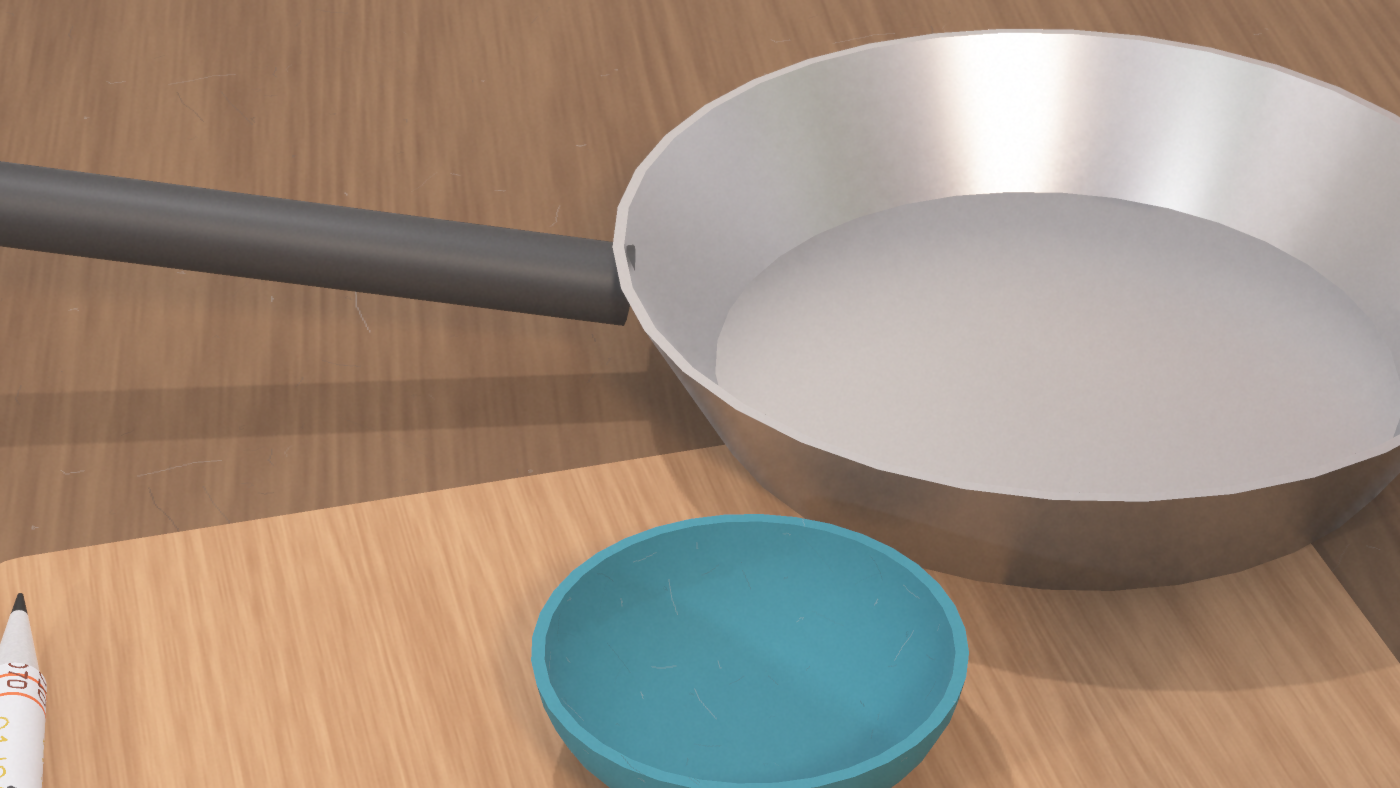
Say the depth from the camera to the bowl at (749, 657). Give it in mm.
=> 658 millimeters
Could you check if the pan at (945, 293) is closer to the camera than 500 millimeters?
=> No
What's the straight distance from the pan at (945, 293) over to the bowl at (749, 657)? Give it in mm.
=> 173 millimeters
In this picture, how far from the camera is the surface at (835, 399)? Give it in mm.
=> 749 millimeters
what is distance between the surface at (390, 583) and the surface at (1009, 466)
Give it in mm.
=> 163 millimeters
